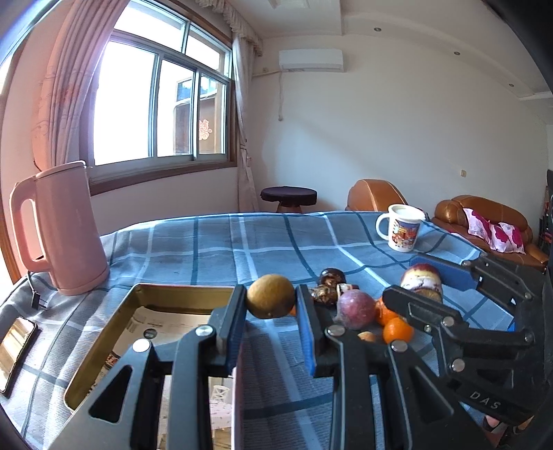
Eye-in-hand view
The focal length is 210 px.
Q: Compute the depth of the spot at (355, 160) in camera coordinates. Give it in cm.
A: roughly 223.9 centimeters
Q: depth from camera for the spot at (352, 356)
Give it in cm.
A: roughly 6.2 centimeters
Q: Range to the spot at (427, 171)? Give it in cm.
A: roughly 198.4 centimeters
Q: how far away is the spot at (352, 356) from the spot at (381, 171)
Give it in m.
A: roughly 2.622 meters
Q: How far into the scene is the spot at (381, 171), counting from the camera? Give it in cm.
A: roughly 218.6 centimeters
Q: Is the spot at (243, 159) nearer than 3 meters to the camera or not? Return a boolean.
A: true
